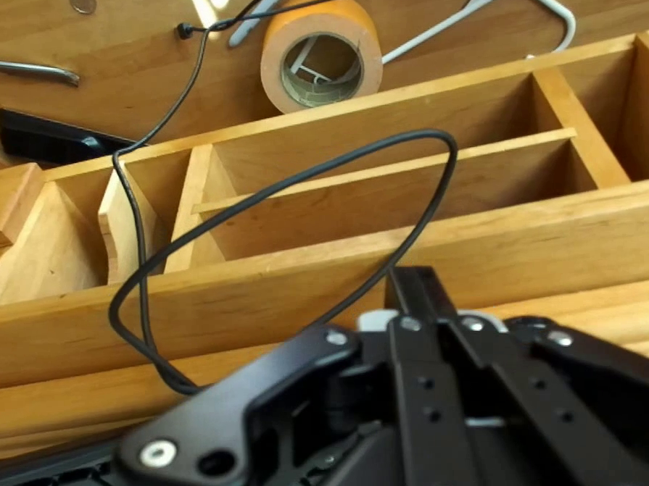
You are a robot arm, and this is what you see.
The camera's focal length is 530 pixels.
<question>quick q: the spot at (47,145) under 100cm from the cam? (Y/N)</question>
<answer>Y</answer>
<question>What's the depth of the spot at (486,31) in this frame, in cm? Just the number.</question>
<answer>54.9</answer>
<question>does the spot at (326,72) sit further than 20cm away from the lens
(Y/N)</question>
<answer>Y</answer>
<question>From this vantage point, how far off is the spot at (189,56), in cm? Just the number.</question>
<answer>55.3</answer>
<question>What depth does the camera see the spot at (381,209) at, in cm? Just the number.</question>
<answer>38.4</answer>
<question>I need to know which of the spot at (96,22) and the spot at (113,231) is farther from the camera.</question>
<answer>spot at (96,22)</answer>
